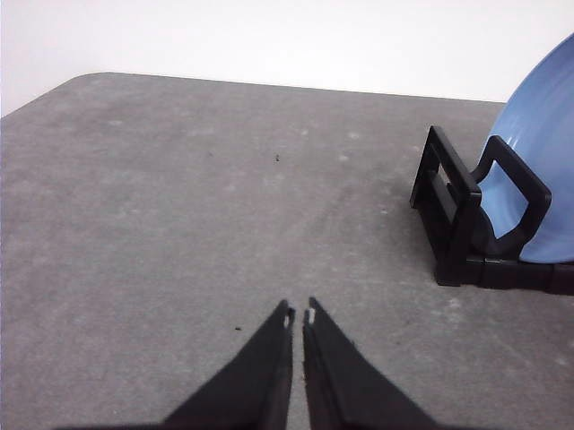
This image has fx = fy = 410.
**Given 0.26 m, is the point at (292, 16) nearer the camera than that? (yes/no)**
No.

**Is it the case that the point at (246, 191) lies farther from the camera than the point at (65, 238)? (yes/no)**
Yes.

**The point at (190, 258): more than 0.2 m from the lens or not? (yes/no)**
Yes.

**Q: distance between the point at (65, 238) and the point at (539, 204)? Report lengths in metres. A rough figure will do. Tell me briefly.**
I'd say 0.35 m.

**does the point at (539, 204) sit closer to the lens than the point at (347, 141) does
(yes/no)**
Yes.

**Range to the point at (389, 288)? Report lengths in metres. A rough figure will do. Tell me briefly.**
I'd estimate 0.30 m.

